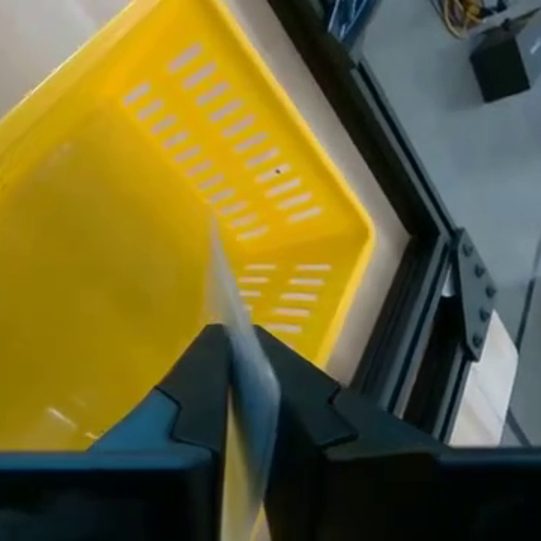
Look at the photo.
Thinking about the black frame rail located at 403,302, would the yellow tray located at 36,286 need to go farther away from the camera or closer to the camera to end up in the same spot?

farther

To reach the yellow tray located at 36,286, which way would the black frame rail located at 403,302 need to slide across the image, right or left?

left

